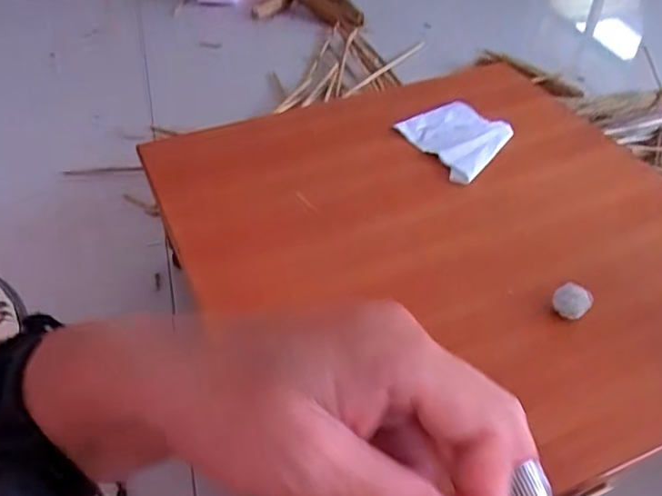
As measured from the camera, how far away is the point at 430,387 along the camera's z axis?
0.17m

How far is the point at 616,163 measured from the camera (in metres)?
0.86

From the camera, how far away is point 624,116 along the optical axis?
1.39m

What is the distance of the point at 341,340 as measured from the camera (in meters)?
0.17

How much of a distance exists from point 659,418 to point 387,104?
0.58m

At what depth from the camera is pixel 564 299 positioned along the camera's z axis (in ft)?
2.19

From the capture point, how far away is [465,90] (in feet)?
3.30

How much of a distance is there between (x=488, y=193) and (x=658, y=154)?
26.27 inches

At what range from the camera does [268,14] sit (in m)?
1.68

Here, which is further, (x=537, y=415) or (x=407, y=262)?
(x=407, y=262)

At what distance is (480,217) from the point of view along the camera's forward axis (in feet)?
2.58

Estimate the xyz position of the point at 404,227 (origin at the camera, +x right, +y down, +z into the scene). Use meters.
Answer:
(0.093, -0.026, 0.769)

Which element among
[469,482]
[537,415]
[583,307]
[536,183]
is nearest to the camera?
[469,482]

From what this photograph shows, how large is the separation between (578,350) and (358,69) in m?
1.11

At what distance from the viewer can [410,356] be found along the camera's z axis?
0.17m

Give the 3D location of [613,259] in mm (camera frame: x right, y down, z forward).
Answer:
(342, 14, 746)

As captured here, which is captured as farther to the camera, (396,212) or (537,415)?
(396,212)

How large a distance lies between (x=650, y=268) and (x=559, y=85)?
0.86 meters

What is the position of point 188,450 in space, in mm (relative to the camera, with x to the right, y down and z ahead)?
(-44, 62, 182)

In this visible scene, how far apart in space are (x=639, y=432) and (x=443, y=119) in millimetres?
542

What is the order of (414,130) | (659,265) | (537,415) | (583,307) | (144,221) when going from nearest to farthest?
(537,415), (583,307), (659,265), (414,130), (144,221)

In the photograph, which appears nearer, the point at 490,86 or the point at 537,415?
the point at 537,415

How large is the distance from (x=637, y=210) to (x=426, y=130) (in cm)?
31.2
